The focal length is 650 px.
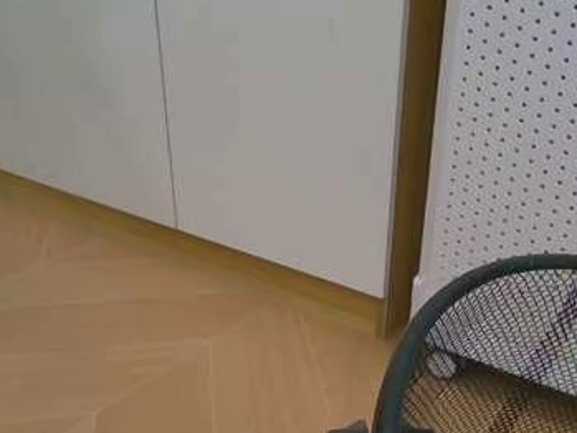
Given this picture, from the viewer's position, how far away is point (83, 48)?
43.72 inches

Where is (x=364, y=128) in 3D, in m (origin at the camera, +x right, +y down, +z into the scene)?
(0.097, -0.109, 0.823)

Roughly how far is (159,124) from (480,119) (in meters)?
0.545

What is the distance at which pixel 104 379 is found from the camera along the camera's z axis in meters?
0.856

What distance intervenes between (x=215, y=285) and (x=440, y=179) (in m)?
0.480

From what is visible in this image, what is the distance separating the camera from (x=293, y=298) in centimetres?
104.6

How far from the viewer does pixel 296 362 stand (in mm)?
882

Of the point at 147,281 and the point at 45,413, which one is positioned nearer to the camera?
the point at 45,413

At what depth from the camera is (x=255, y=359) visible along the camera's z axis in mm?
892

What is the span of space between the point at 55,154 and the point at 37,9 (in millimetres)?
253

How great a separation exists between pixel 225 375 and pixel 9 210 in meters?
0.757

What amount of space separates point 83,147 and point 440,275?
71.1 cm

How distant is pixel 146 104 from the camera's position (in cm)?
106.0

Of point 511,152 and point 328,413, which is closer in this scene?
point 511,152

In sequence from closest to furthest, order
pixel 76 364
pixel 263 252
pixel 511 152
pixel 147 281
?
pixel 511 152 → pixel 76 364 → pixel 263 252 → pixel 147 281

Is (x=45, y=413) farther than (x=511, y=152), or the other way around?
(x=45, y=413)

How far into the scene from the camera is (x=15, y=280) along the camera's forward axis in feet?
3.669

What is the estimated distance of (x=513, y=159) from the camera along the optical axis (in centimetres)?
68.1

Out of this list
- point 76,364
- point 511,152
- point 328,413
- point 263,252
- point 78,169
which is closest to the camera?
point 511,152

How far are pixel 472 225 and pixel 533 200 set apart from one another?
7.9 cm

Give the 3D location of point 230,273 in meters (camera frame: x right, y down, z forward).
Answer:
(-0.098, 0.100, 1.127)

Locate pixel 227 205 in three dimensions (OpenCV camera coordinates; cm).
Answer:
(-9.2, -1.4, 101.8)

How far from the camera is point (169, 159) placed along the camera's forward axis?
1068mm
